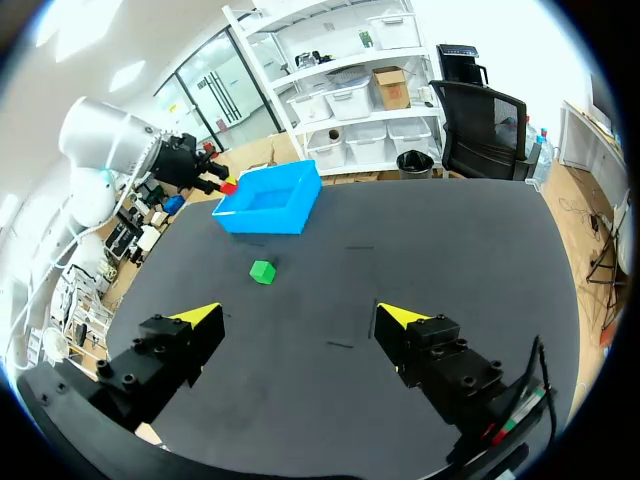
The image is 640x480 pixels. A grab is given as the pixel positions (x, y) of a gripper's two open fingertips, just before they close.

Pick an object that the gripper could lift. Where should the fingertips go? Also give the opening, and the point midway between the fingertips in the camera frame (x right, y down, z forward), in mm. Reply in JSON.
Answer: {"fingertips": [[247, 279], [285, 274]], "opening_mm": 80, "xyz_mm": [-76, 77, 367]}

